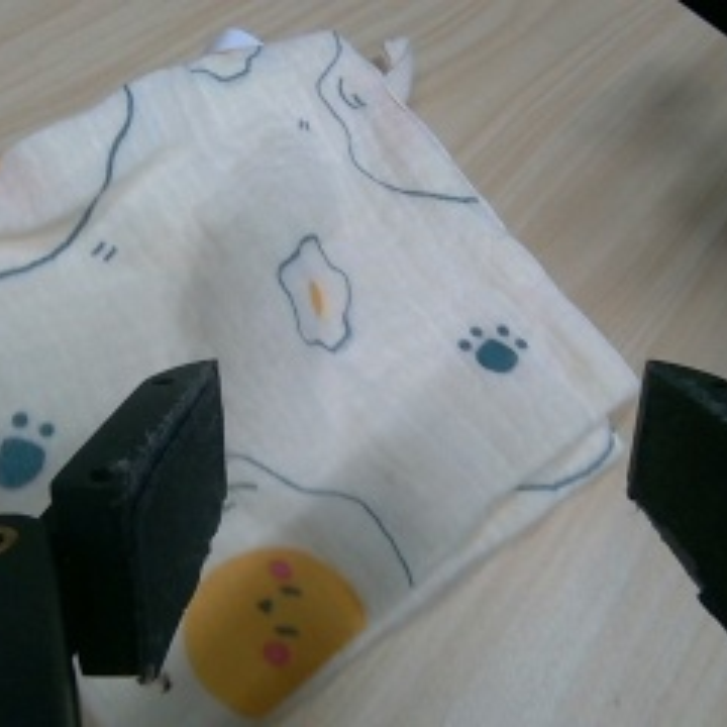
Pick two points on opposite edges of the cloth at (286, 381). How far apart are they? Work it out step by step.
Real size: about 15.6 cm
Edge pixels: (146, 78), (396, 620)
Size in the image = sqrt((396 - 146)^2 + (620 - 78)^2) = 597 px
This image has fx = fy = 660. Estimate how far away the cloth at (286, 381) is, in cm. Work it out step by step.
Distance = focal length * real size / size in the image = 660 * 15.6 / 597 = 17.2 cm
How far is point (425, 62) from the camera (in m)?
0.25
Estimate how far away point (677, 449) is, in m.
0.09
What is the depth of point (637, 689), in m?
0.16
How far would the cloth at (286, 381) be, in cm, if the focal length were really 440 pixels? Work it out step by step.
Distance = focal length * real size / size in the image = 440 * 15.6 / 597 = 11.5 cm
